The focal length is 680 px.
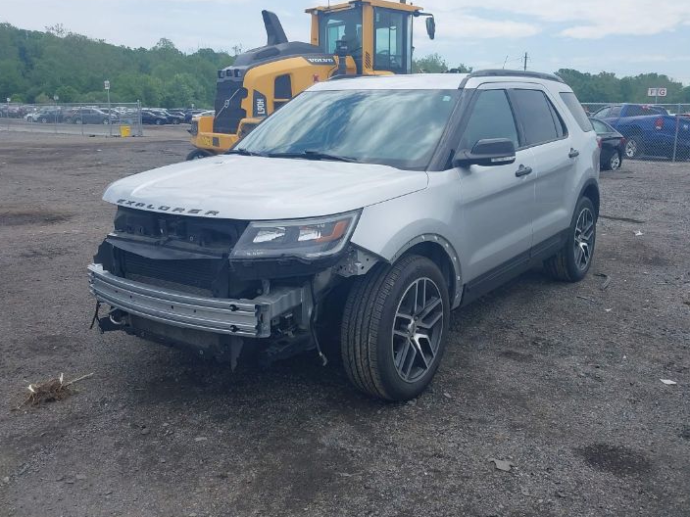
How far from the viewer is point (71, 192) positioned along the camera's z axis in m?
12.5

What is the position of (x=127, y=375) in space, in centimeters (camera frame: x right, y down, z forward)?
(-139, 75, 441)

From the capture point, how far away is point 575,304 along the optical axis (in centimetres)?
590

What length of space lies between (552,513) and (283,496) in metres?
1.19

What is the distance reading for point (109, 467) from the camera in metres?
3.36

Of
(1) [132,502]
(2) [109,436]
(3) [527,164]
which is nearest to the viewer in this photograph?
(1) [132,502]

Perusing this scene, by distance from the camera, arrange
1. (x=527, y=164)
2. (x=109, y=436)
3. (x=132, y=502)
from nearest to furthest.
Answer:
(x=132, y=502) → (x=109, y=436) → (x=527, y=164)

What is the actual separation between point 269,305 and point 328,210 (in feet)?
1.86

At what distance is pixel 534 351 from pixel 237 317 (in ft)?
7.98

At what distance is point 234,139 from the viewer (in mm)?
12130

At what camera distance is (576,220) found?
6.16m

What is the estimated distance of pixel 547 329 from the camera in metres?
5.26

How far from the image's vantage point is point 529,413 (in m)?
3.88

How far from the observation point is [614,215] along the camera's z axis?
10246mm

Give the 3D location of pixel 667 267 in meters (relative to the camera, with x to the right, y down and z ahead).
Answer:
(3.42, 0.10, 7.10)

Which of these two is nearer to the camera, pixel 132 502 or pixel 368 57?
pixel 132 502

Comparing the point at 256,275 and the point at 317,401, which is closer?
the point at 256,275

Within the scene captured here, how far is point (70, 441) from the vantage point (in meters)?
3.61

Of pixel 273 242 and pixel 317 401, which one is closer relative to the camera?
pixel 273 242

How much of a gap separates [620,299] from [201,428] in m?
4.03

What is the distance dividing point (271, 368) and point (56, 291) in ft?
9.06

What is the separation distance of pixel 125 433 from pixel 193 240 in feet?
3.59

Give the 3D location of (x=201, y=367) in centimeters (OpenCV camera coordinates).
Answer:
(-94, 72, 451)
